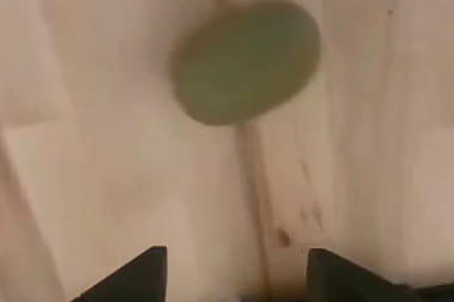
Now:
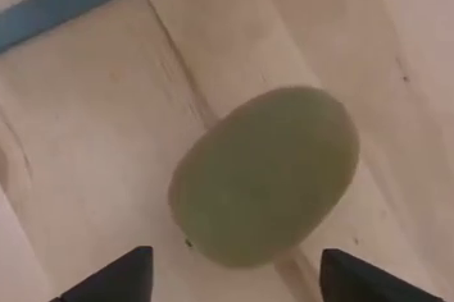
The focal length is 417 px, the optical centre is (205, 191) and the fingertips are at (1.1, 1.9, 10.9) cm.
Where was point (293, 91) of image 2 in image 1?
[285, 6]
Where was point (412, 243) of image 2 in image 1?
[331, 140]
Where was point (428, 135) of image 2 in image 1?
[383, 65]
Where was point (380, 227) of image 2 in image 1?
[315, 122]
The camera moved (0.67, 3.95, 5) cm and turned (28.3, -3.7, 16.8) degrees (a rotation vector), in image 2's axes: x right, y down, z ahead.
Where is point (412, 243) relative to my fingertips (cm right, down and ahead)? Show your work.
Same point in image 1: (331, 140)
Lens distortion: small
With the camera's turn undone = (331, 140) rotated by (-28.3, 3.7, -16.8) degrees = (377, 309)
Parallax in y = 309 - 243 = 66 px
Pixels from centre = 309 - 191 = 118 px
Depth = (focal length × move down - pixels from centre × move ahead) / parallax = (417 × 3.95 - 118 × 5) / 66 = (1647.15 - 590) / 66 = 1057.15 / 66 = 16.0 cm
Right of the camera = (x - centre x) × depth / focal length = (412 - 205) × 16.0 / 417 = 7.9 cm
Down from the camera = (y - centre y) × depth / focal length = (243 - 191) × 16.0 / 417 = 2.0 cm
Offset = (right, down, depth) - fingertips = (7.9, 2.0, 16.0) - (1.1, 1.9, 10.9) = (6.8, 0.1, 5.1) cm
Between the fingers? no
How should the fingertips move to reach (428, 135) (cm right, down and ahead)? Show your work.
Same point in image 1: (383, 65)
Lens distortion: small
With the camera's turn undone = (383, 65) rotated by (-28.3, 3.7, -16.8) degrees = (392, 223)
Parallax in y = 223 - 135 = 88 px
Pixels from centre = 223 - 191 = 32 px
Depth = (focal length × move down - pixels from centre × move ahead) / parallax = (417 × 3.95 - 32 × 5) / 88 = (1647.15 - 160) / 88 = 1487.15 / 88 = 16.9 cm
Right of the camera = (x - centre x) × depth / focal length = (428 - 205) × 16.9 / 417 = 9.0 cm
Down from the camera = (y - centre y) × depth / focal length = (135 - 191) × 16.9 / 417 = -2.3 cm
Offset = (right, down, depth) - fingertips = (9.0, -2.3, 16.9) - (1.1, 1.9, 10.9) = (7.9, -4.2, 6.0) cm
Between the fingers? no
